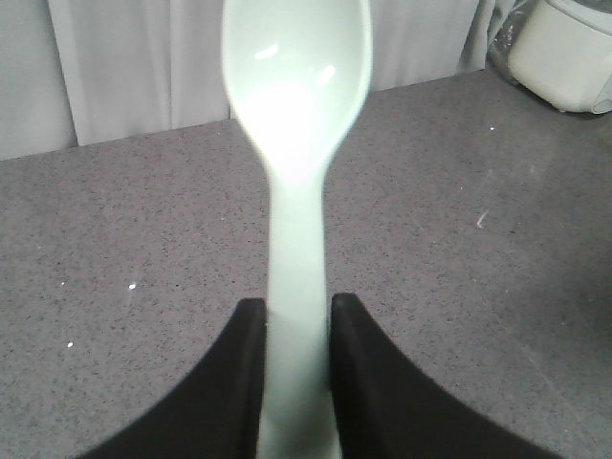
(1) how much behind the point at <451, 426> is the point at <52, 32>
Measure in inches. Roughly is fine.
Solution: 20 in
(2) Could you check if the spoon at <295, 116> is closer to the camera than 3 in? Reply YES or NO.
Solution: NO
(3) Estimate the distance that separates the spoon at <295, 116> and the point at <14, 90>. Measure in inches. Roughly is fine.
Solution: 23 in
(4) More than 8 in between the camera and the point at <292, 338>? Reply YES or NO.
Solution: NO
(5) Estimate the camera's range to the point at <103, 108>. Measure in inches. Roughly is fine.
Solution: 26 in
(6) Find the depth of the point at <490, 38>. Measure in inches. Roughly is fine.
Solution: 38 in
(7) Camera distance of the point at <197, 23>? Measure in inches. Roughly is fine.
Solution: 25 in
